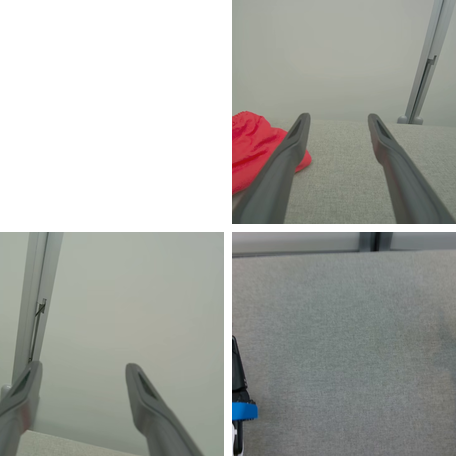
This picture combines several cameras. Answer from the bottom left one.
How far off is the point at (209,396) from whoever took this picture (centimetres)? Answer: 57.0
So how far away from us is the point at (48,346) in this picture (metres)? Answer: 0.510
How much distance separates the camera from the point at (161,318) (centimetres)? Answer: 49.2
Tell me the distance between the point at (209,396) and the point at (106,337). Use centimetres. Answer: 31.2
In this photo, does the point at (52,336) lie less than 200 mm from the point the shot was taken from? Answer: no
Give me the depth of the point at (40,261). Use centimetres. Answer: 44.5
